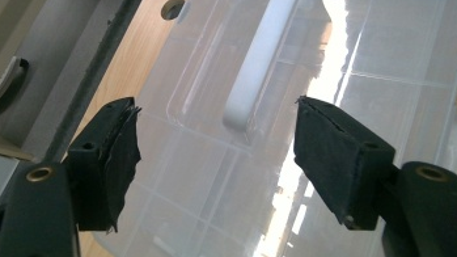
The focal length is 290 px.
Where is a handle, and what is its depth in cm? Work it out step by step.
Location: (267, 42)
Edge pixels: (256, 29), (280, 38)
Size in pixels = √((280 - 256)² + (38 - 29)²) = 26 px
True size ≈ 1.2 cm
Depth = focal length · true size / size in pixels = 290 · 1.2 / 26 = 13.4 cm
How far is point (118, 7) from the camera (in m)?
1.582
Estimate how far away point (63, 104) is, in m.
1.479
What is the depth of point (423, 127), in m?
0.251
